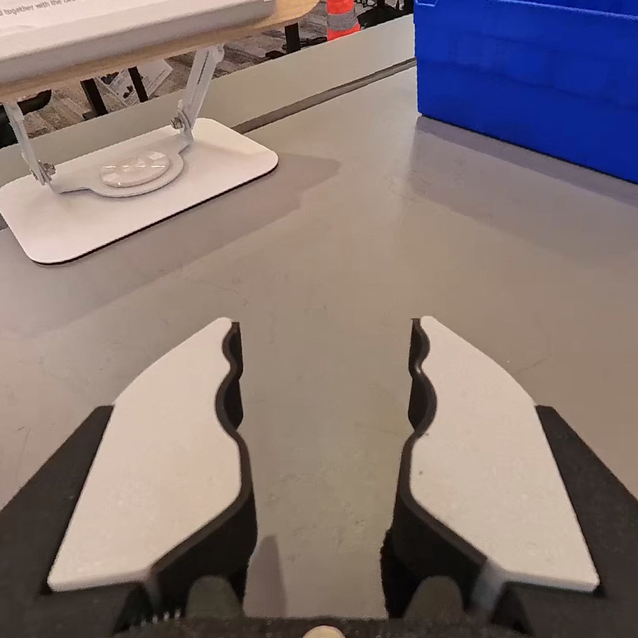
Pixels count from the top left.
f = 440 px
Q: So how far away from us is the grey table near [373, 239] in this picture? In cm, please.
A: 32.0 centimeters
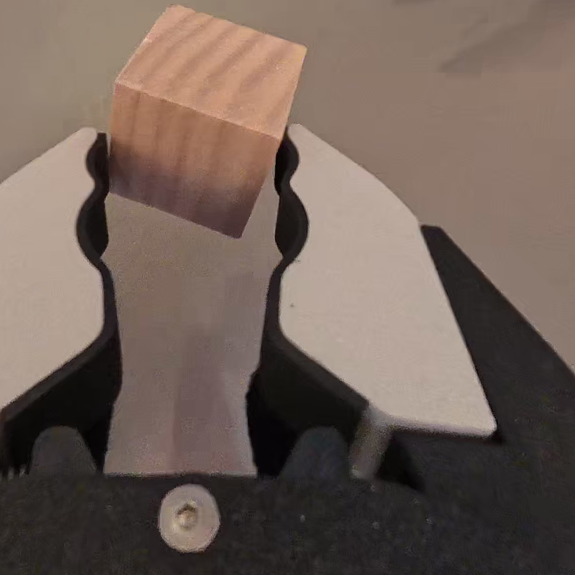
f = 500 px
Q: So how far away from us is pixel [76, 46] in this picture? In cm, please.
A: 25.2 centimeters
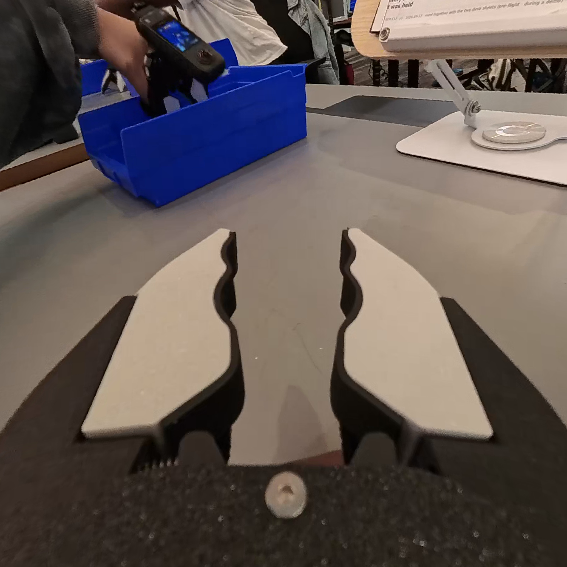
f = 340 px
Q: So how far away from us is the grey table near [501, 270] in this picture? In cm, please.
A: 23.9 centimeters
